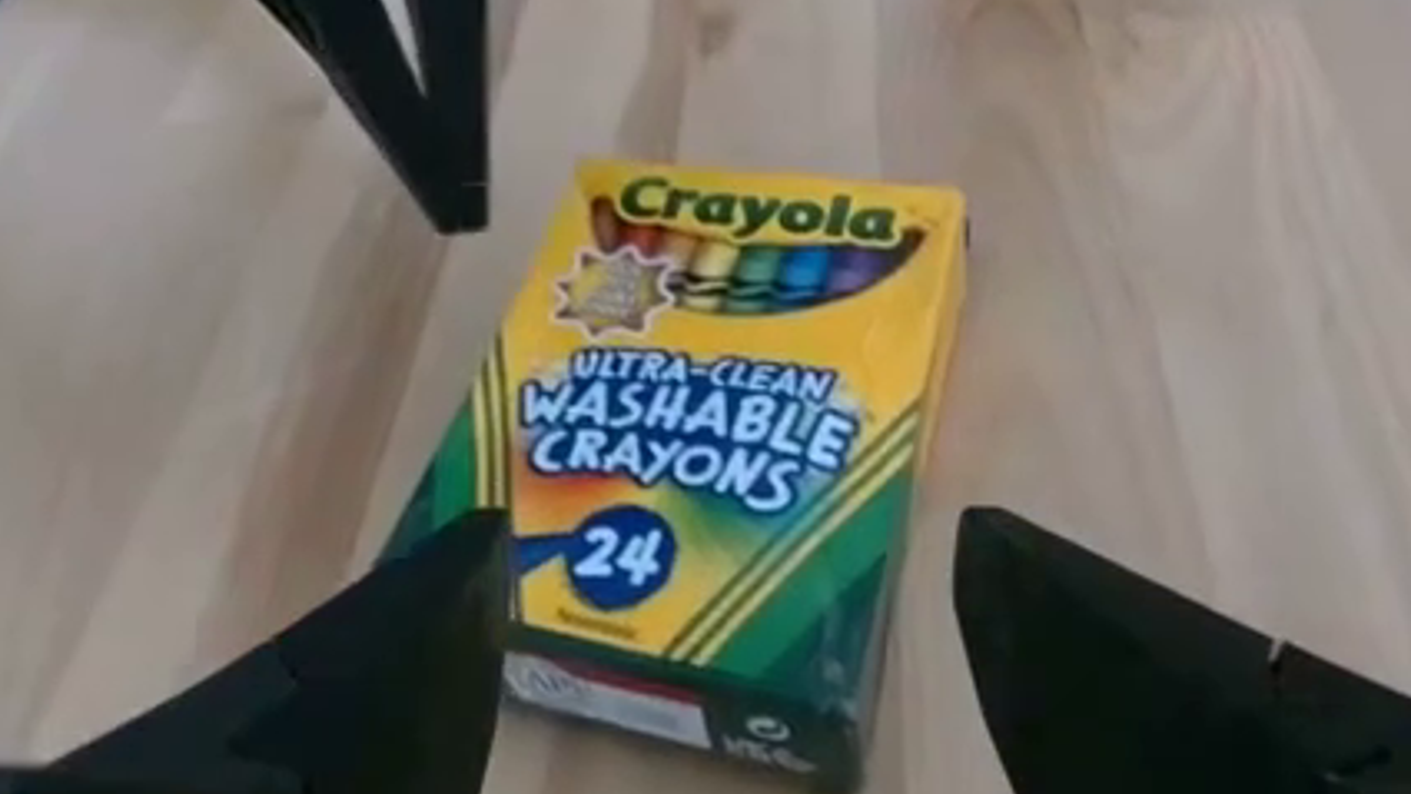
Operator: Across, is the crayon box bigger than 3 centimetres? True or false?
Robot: true
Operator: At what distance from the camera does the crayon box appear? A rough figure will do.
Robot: 17 centimetres
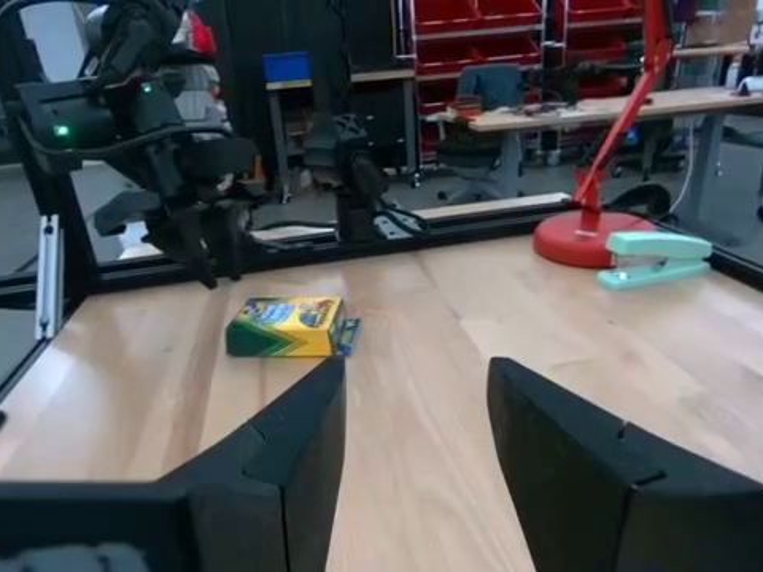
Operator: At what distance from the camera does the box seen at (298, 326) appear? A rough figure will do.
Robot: 46 centimetres
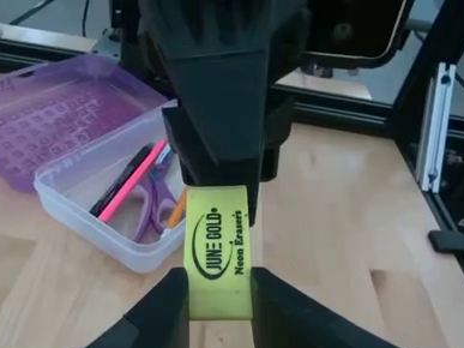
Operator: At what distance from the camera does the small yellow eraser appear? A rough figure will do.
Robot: 11 centimetres
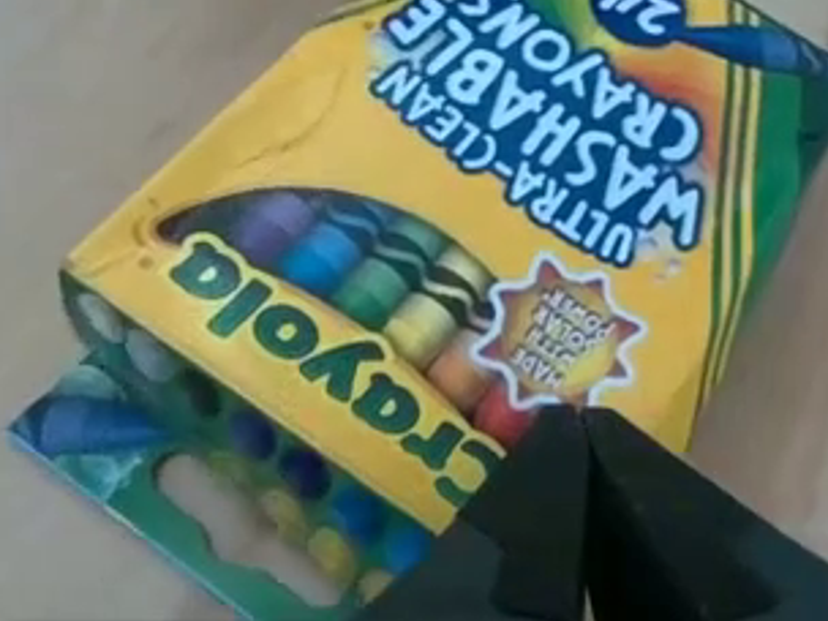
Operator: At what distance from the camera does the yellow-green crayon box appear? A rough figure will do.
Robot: 12 centimetres
